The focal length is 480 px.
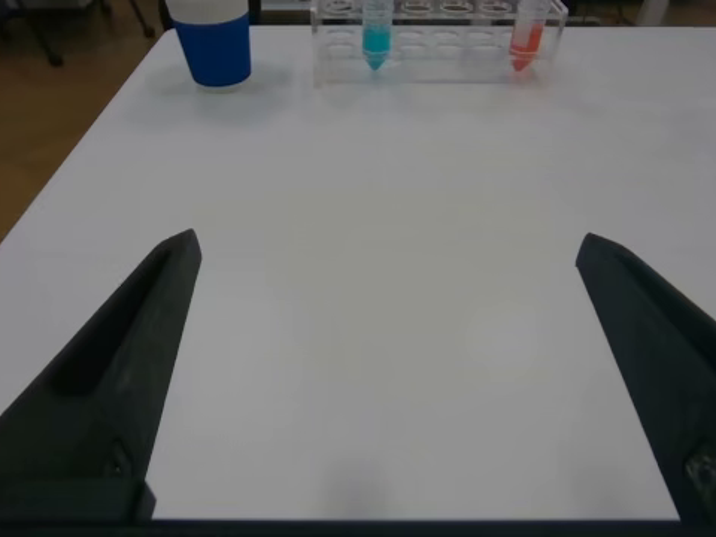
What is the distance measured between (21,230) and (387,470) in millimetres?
296

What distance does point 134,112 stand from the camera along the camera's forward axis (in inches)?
17.53

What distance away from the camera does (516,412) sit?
0.244m

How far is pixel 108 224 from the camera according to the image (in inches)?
13.28

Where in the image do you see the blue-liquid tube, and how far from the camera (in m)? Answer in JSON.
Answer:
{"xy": [376, 30], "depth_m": 0.451}

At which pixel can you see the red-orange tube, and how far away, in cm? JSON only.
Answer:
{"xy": [528, 35], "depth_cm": 45.5}

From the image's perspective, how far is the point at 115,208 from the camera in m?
0.349

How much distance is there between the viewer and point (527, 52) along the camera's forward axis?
0.469 m

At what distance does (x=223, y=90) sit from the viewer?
478mm

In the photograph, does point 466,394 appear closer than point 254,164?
Yes

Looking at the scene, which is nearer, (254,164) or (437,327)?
(437,327)

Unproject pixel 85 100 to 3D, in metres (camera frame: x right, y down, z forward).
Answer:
(-1.122, -0.692, 1.952)

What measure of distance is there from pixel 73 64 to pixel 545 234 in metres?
2.534

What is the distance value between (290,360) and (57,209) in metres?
0.221

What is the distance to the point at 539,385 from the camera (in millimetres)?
254

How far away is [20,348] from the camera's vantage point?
264mm

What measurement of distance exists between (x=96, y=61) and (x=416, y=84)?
7.493 feet

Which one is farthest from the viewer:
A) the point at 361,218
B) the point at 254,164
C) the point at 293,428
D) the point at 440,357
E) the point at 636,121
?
the point at 636,121

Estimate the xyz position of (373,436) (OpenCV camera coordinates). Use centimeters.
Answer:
(0.8, 8.1, 23.4)

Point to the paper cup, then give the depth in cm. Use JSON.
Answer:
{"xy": [212, 36], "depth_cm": 42.9}
